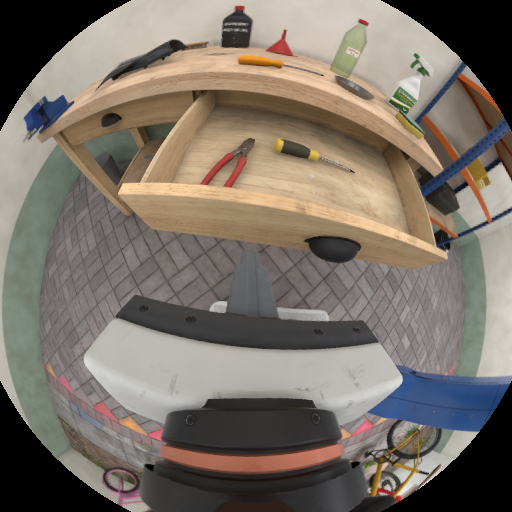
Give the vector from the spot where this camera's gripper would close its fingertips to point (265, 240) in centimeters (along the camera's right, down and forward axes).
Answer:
(2.3, -3.0, 6.3)

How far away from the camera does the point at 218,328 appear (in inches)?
2.59

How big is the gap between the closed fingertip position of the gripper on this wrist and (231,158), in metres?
0.225

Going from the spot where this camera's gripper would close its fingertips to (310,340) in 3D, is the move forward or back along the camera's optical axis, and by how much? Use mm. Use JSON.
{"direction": "back", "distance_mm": 142}

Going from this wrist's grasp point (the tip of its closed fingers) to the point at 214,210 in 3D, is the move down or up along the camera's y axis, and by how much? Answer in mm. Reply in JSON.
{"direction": "up", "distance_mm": 59}

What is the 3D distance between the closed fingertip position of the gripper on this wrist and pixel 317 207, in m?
0.102

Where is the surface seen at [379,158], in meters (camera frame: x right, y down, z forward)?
(0.419, -0.331, 0.408)

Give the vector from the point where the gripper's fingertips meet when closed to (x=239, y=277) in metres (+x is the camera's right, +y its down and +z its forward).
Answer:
(-0.006, 0.012, -0.073)

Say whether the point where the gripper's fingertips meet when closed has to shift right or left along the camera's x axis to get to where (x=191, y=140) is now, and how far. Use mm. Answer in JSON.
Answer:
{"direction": "left", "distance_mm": 140}

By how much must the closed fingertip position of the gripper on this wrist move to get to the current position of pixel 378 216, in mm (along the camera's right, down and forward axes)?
(301, -100, 123)

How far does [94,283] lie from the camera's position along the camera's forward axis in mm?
823

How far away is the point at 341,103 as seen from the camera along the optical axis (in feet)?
0.749

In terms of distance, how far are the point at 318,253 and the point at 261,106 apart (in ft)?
1.527

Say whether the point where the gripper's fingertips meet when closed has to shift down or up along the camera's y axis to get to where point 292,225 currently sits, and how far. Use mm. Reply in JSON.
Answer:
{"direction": "up", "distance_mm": 43}

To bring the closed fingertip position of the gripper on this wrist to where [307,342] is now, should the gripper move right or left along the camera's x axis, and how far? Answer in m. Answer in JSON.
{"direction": "right", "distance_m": 0.030}

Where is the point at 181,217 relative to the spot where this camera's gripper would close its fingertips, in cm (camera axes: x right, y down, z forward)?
(-9.5, -5.8, 0.9)

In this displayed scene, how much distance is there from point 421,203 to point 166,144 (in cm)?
59.4

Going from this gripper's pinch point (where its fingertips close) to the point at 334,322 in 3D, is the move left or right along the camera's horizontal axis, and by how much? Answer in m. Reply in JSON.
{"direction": "right", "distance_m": 0.049}

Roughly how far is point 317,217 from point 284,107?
436 mm

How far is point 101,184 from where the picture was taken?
60.2cm
